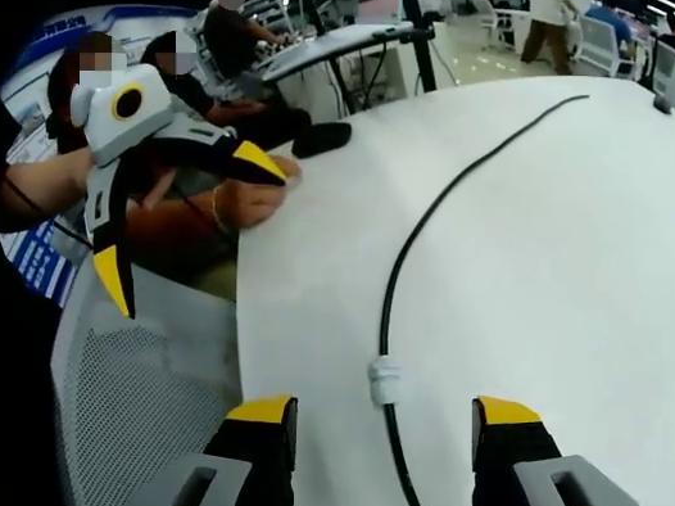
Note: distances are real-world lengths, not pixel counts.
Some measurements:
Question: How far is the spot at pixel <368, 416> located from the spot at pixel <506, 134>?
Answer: ~37.2cm

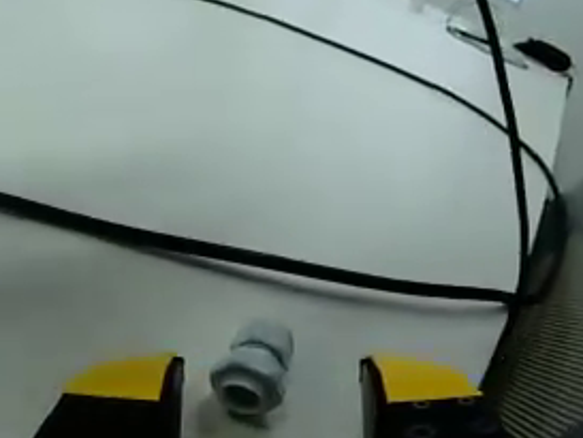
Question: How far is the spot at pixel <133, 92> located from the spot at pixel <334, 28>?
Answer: ~46.5cm

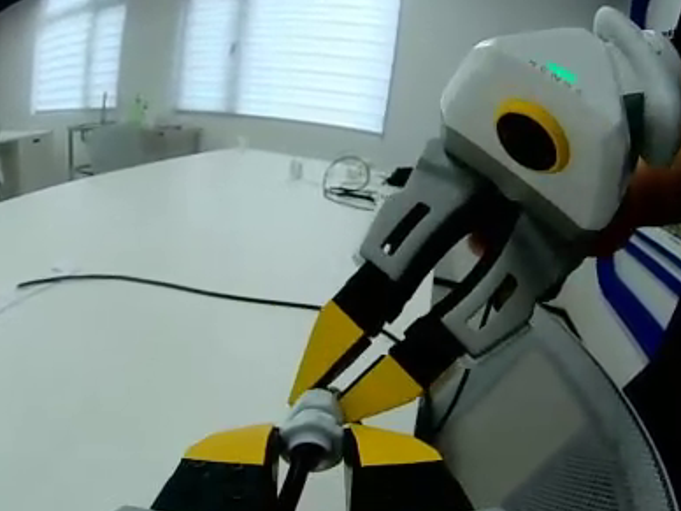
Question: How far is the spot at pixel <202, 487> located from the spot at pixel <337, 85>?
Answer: ~259.1cm

